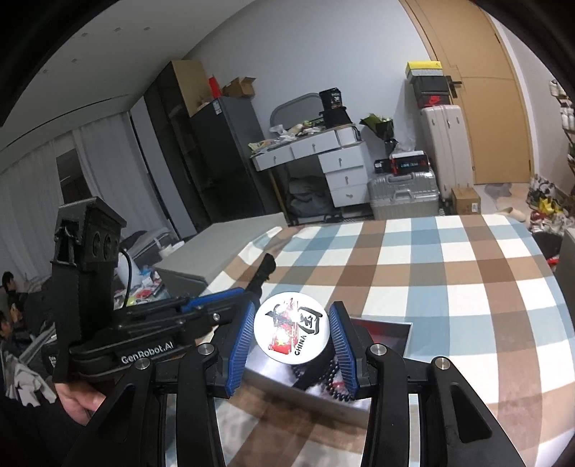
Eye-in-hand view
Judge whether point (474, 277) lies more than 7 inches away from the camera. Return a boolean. true
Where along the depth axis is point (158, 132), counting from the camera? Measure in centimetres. around 222.1 centimetres
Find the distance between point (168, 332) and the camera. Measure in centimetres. around 10.4 centimetres
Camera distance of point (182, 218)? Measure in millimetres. around 2861 millimetres
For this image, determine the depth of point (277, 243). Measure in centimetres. around 61.7 centimetres
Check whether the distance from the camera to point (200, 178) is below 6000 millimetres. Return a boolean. true
